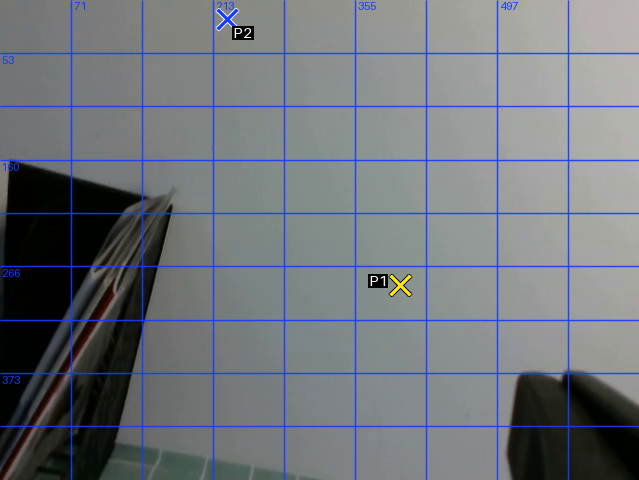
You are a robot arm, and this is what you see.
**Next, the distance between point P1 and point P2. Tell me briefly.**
About 0.274 m apart.

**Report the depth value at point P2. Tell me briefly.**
0.490 m or so.

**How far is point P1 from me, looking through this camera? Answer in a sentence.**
I'd estimate 0.556 m.

